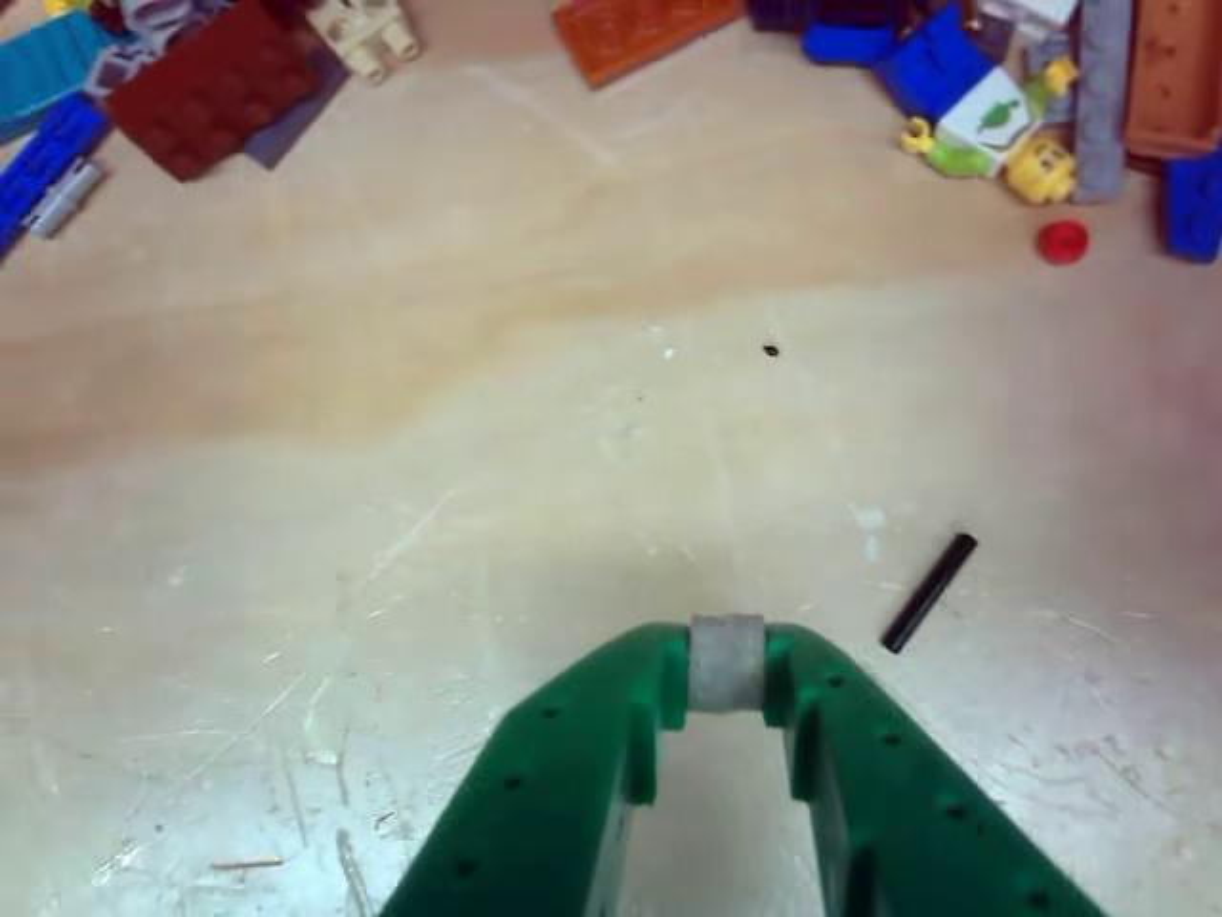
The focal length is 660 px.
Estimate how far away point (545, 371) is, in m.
0.19
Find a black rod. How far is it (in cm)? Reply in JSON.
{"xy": [928, 591], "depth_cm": 17.4}
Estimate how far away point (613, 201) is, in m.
0.19
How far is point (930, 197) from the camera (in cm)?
18.7
